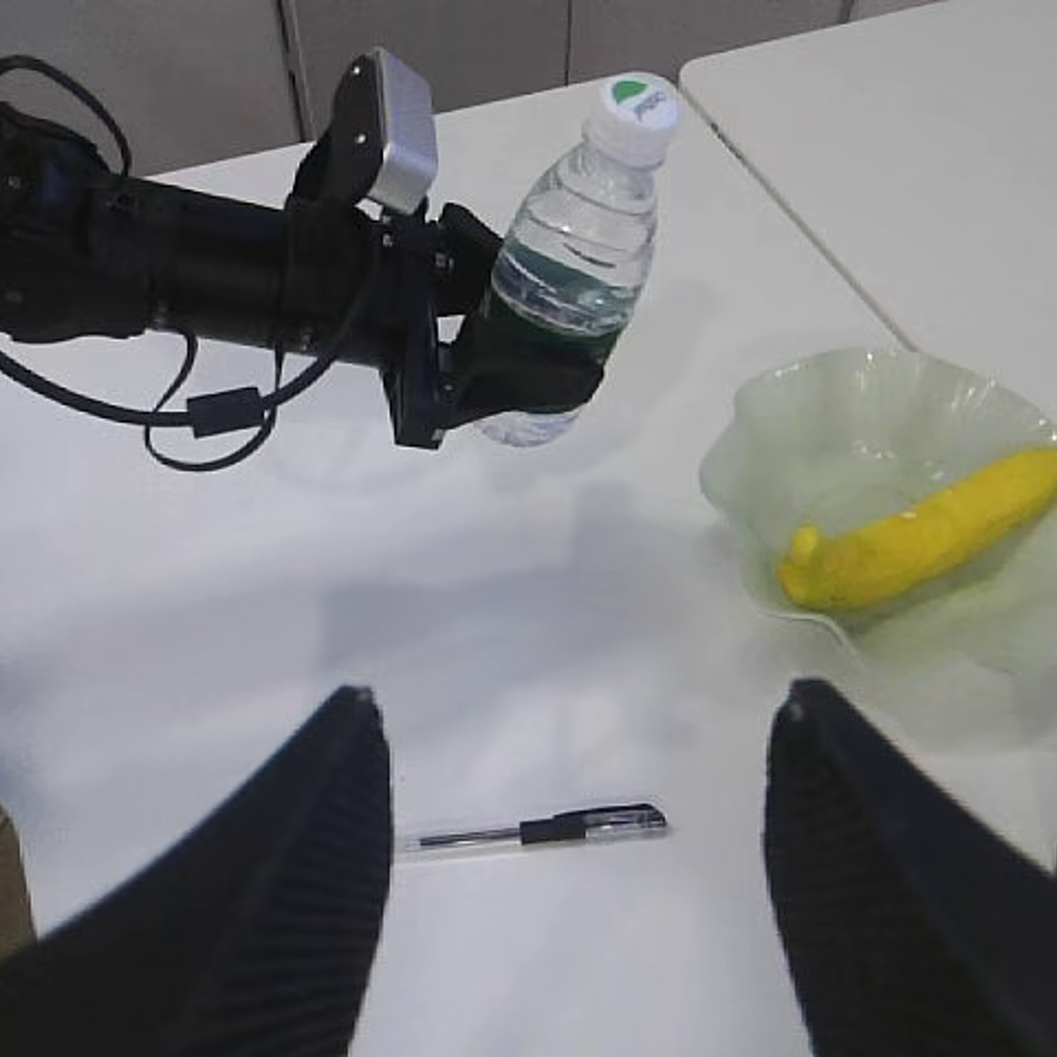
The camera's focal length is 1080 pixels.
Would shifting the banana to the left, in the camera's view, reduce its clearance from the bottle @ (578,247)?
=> yes
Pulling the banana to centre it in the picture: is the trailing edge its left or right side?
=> right
